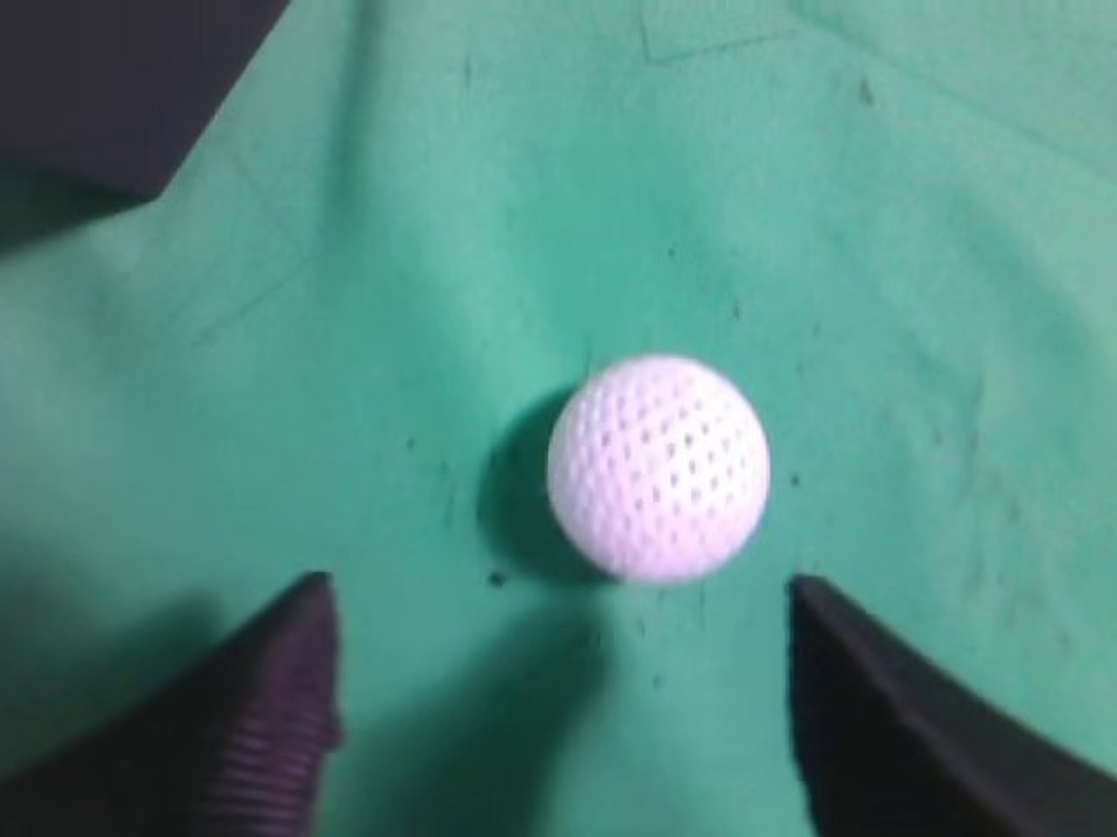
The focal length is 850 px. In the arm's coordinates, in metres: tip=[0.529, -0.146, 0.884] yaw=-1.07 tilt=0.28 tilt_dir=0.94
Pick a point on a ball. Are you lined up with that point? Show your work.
Ball: at (658, 464)
Where the gripper would land: (571, 502)
Error right in the image: about 0.015 m
Error up in the image: about 0.009 m
Image right, in the arm's axes = (cos(yaw), sin(yaw)) = (cos(-1.07), sin(-1.07)) = (0.480, -0.877)
Image up, in the arm's axes = (-sin(yaw), cos(yaw)) = (0.877, 0.480)
Move = error right * image right + error up * image up = 0.015 * (0.480, -0.877) + 0.009 * (0.877, 0.480) = (0.015, -0.009) m
Goal = tip + move = (0.529, -0.146) + (0.015, -0.009) = (0.544, -0.155) m
Distance to move = sqrt(0.015^2 + (-0.009)^2) = 0.017 m
Lined up (within 0.02 m)? 0.017 < 0.02, so yes
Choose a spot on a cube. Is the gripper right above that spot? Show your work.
Cube: at (123, 79)
Where the gripper would land: (571, 502)
Error right in the image: about -0.075 m
Error up in the image: about 0.072 m
Image right, in the arm's axes = (cos(yaw), sin(yaw)) = (cos(-1.07), sin(-1.07)) = (0.480, -0.877)
Image up, in the arm's axes = (-sin(yaw), cos(yaw)) = (0.877, 0.480)
Move = error right * image right + error up * image up = -0.075 * (0.480, -0.877) + 0.072 * (0.877, 0.480) = (0.027, 0.100) m
Goal = tip + move = (0.529, -0.146) + (0.027, 0.100) = (0.556, -0.046) m
Distance to move = sqrt(0.027^2 + 0.100^2) = 0.104 m
Lined up (within 0.02 m)? 0.104 >= 0.02, so no
